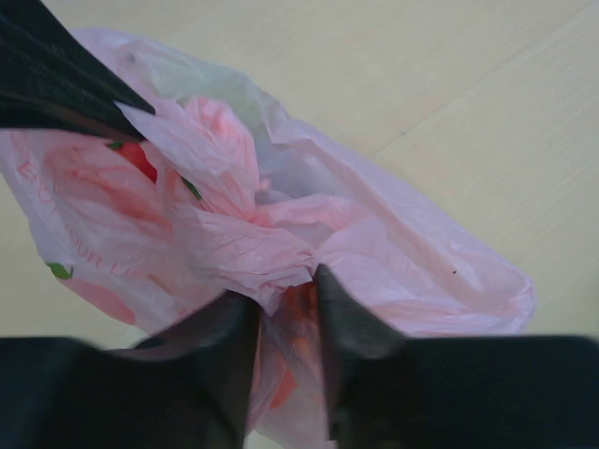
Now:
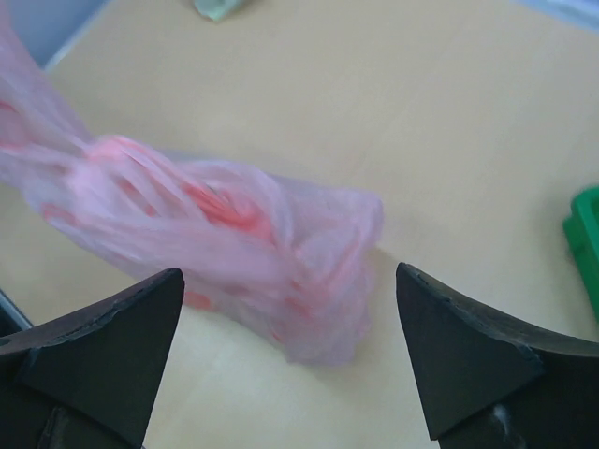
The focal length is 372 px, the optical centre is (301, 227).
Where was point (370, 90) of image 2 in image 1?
[455, 36]
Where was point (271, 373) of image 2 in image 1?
hidden
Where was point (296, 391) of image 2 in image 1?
hidden
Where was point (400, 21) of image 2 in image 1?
out of view
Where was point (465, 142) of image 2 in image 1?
[555, 151]
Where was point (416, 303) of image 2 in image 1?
on the gripper
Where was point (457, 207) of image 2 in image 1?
[516, 232]
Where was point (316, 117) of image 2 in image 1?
[372, 47]
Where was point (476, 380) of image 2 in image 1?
on the gripper
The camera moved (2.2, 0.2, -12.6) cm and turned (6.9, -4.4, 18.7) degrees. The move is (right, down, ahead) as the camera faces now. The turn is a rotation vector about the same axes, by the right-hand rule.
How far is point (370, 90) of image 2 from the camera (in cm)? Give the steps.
Match in image 1: (455, 36)
Lens distortion: small
With the camera's turn undone = (455, 36) rotated by (-6.9, 4.4, -18.7) degrees = (418, 43)
Parallax in x = 418 - 370 = 48 px
Pixels from centre = 418 - 301 = 117 px
Depth = (focal length * move right - pixels from centre * move ahead) / parallax = (372 * 2.2 - 117 * (-12.6)) / 48 = (818.4 - (-1474.2)) / 48 = 2292.6 / 48 = 47.8 cm
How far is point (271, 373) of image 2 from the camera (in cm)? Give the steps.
Match in image 1: hidden, so can't triangulate
Estimated depth: about 39.6 cm
